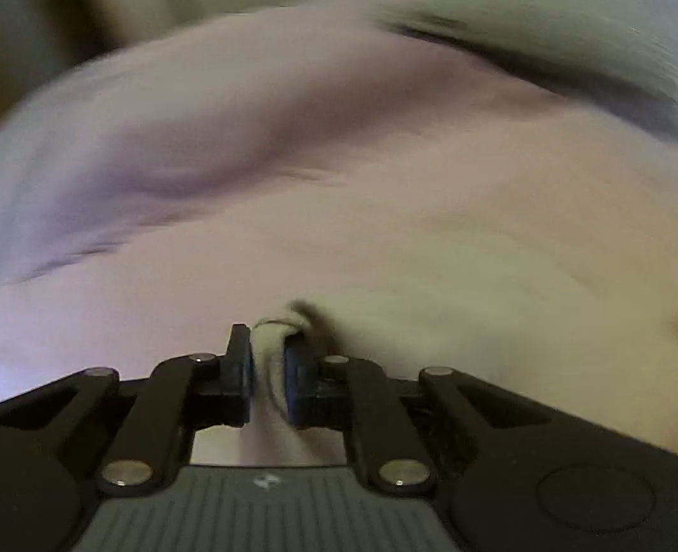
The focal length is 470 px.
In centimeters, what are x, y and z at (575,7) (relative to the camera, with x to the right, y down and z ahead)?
(31.4, -32.1, 47.7)

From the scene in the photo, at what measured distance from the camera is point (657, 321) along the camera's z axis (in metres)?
0.317

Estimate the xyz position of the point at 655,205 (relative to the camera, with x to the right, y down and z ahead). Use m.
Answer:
(0.333, -0.062, 0.410)

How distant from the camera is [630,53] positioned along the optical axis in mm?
454

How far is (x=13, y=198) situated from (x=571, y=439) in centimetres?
81.0

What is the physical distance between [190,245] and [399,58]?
1.154 feet

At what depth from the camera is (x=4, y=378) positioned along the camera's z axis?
1.410 ft

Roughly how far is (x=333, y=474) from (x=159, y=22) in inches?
86.46

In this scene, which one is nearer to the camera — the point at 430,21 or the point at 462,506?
the point at 462,506

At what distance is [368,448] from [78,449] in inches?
1.87

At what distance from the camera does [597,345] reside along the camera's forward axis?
32.3cm

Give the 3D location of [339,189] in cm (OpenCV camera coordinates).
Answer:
(0.1, -9.8, 54.0)

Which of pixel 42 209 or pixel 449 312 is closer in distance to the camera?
pixel 449 312

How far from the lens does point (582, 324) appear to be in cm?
33.9

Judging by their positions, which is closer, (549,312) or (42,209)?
(549,312)

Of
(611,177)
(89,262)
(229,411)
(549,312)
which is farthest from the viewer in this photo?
(89,262)

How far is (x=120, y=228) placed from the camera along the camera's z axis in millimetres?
552

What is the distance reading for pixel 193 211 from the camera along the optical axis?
1.841 ft

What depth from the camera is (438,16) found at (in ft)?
1.830

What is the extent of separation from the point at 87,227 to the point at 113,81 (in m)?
0.288

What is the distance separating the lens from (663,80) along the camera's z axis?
441 mm

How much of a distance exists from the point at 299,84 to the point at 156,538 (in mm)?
578

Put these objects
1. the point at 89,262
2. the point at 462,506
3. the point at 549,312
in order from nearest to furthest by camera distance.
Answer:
1. the point at 462,506
2. the point at 549,312
3. the point at 89,262
